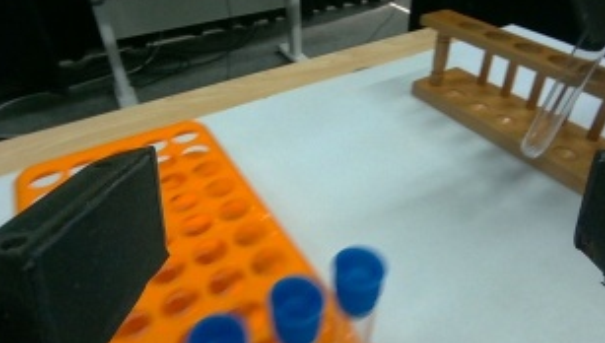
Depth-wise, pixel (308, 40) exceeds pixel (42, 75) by 66.2cm.
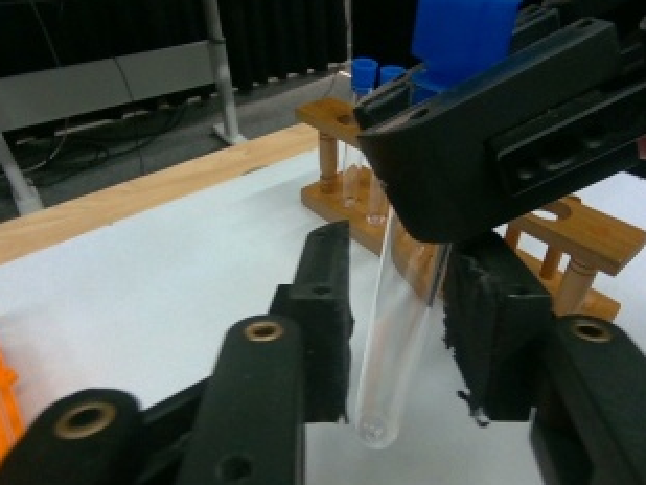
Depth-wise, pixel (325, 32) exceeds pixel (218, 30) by 83.6cm.
